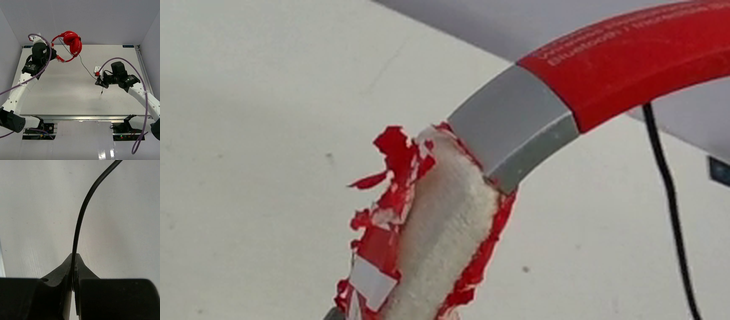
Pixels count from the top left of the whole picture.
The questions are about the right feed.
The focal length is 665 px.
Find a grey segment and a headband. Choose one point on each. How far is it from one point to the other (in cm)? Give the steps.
Grey segment: pixel (511, 125), depth: about 9.3 cm
Headband: pixel (666, 36), depth: about 9.5 cm
Offset across the image: about 2.6 cm
Depth offset = 9.5 - 9.3 = 0.2 cm
Straight-line distance = sqrt(offset across the image^2 + depth offset^2) = sqrt(2.6^2 + 0.2^2) = 2.6 cm
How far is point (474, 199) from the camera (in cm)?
9.2
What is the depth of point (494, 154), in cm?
9.2
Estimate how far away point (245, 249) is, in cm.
47.9
